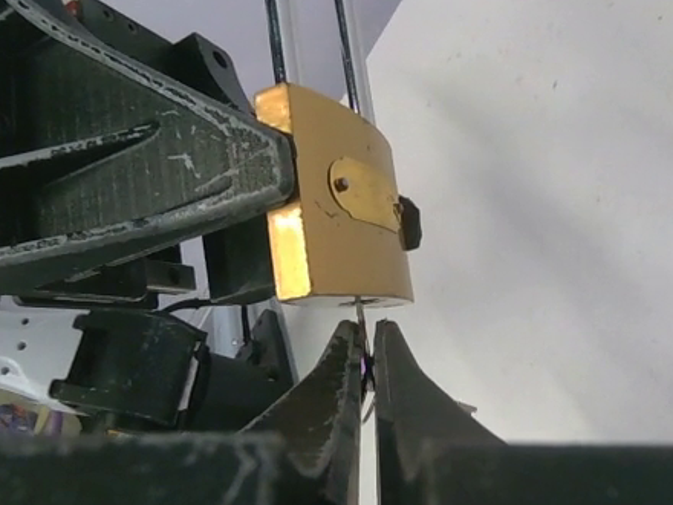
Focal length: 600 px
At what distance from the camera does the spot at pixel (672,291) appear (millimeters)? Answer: It's about 217 mm away.
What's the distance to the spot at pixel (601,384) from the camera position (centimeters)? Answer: Close to 22.9 cm.
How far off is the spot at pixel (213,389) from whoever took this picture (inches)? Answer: Maybe 17.0 in.
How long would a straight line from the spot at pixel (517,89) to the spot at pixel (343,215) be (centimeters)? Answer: 26.0 cm or so.
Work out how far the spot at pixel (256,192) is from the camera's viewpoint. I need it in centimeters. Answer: Depth: 11.8 cm.
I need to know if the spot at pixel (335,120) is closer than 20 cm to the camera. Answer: yep
